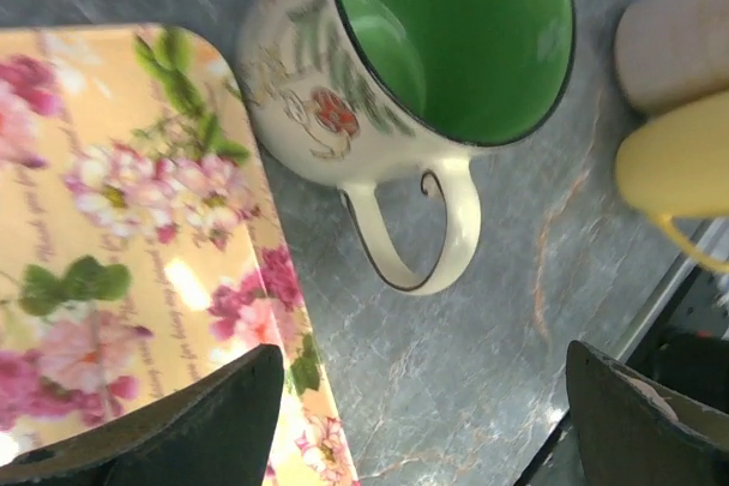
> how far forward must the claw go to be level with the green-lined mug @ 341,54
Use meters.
0.070 meters.
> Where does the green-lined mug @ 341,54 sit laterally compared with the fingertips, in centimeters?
Left 2.3 centimeters.
